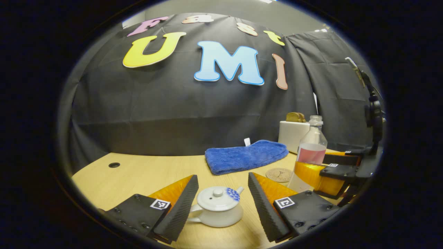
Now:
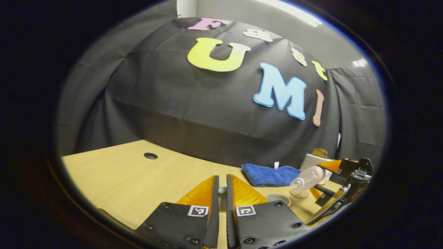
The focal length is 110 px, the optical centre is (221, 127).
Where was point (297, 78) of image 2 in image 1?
[244, 47]
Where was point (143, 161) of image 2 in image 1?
[107, 172]
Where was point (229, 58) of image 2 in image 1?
[162, 48]
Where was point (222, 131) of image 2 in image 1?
[170, 121]
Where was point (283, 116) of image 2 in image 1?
[236, 86]
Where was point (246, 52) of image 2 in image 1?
[181, 37]
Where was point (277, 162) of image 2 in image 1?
[246, 139]
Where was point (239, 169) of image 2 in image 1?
[203, 157]
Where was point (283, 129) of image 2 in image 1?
[241, 100]
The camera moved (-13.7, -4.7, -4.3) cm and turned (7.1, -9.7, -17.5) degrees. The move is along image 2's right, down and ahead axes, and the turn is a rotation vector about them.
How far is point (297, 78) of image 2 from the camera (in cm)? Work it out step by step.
Same point in image 1: (244, 47)
Lens distortion: too large to triangulate
Depth by eye: about 57.8 cm
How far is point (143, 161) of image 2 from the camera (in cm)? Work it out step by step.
Same point in image 1: (107, 172)
Lens distortion: too large to triangulate
Depth by eye: about 29.2 cm
